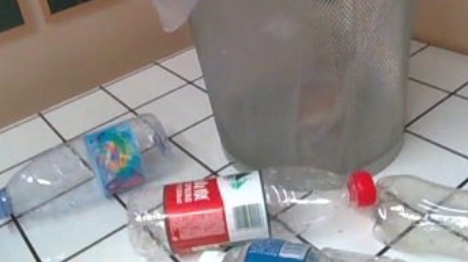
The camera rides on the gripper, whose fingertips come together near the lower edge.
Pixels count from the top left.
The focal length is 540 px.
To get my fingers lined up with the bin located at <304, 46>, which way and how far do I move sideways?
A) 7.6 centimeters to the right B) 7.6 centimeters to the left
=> A) 7.6 centimeters to the right
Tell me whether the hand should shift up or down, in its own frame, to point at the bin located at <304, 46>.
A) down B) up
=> A) down
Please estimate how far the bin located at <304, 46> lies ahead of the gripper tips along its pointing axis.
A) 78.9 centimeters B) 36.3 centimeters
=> B) 36.3 centimeters
